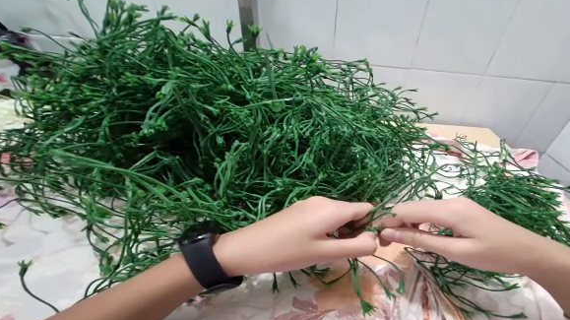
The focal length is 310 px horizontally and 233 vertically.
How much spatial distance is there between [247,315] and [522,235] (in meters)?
0.21

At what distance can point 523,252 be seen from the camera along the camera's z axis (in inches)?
6.18

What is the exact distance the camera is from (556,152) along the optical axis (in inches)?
25.66

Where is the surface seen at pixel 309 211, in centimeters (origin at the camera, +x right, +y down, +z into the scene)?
(1.5, 4.4, 19.7)

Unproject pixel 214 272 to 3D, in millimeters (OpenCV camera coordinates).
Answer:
(-41, 86, 175)

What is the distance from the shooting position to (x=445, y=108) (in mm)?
674

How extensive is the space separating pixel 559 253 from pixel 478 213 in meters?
0.06

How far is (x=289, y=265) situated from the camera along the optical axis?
0.581 ft

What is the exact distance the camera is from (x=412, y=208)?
0.654ft

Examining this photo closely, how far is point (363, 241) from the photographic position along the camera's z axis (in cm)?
19.4

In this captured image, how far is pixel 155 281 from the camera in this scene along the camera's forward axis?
0.579 feet

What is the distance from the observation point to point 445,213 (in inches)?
7.24

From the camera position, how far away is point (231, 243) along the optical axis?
0.604ft

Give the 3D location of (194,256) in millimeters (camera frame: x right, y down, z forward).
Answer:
(-51, 73, 178)

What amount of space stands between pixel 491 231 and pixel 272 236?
0.449ft
